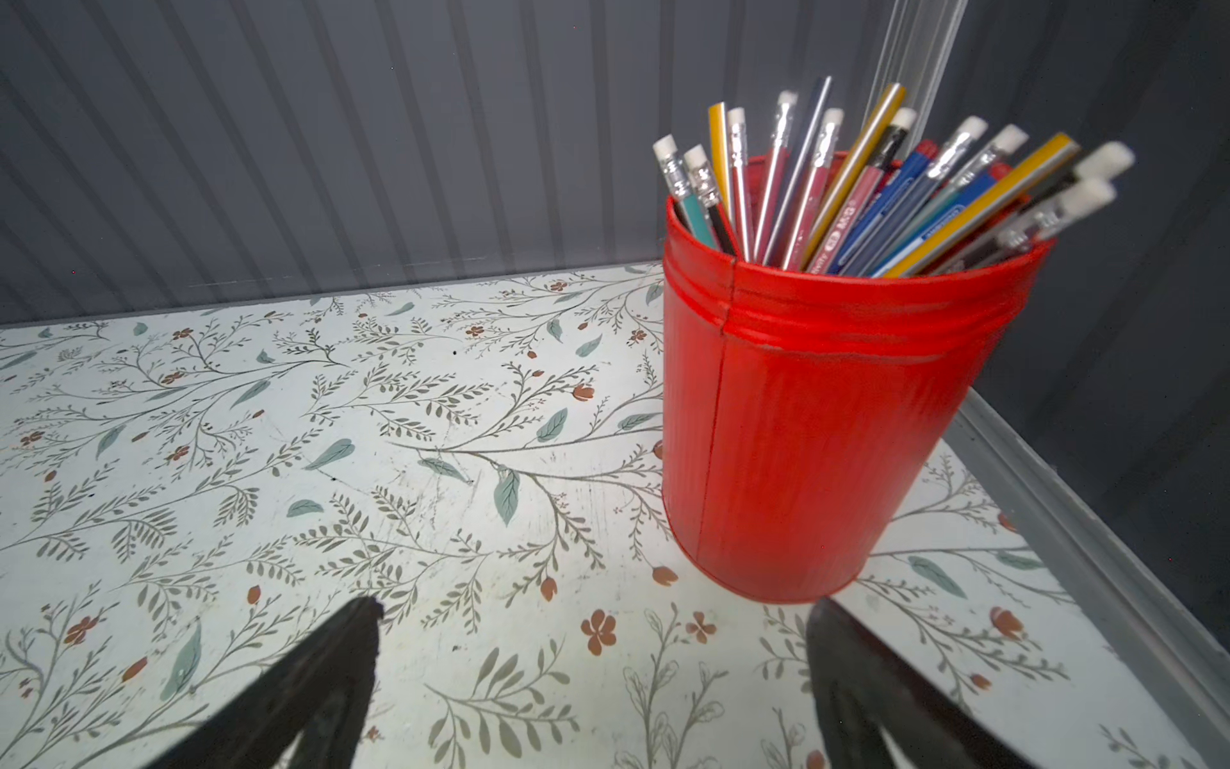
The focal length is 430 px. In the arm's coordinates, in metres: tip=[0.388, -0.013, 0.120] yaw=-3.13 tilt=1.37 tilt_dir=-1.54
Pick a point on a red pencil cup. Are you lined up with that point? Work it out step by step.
Red pencil cup: pixel (822, 372)
Where the gripper would land if lowered straight down: (607, 762)
Gap right in the image: about 0.067 m
Gap up in the image: about 0.051 m
Image right, in the arm's axes = (cos(yaw), sin(yaw)) = (cos(-3.13), sin(-3.13)) = (-1.000, -0.012)
Image up, in the arm's axes = (-sin(yaw), cos(yaw)) = (0.012, -1.000)
Move = gap right * image right + gap up * image up = 0.067 * (-1.000, -0.012) + 0.051 * (0.012, -1.000) = (-0.066, -0.052) m
Goal = tip + move = (0.388, -0.013) + (-0.066, -0.052) = (0.322, -0.065) m
Distance to move = sqrt((-0.066)^2 + (-0.052)^2) = 0.084 m
Lined up (within 0.02 m)? 0.084 >= 0.02, so no
